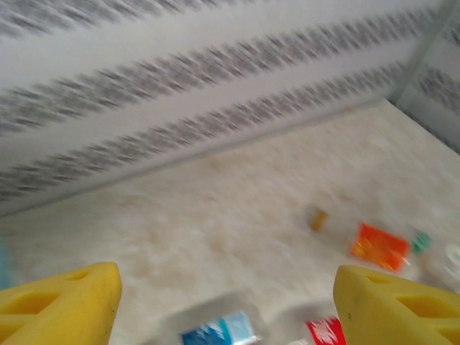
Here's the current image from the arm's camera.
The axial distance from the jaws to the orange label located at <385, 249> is 11.0 in.
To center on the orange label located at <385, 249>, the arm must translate right.
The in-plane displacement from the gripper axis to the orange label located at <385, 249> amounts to 9.9 in to the right and 9.1 in down.
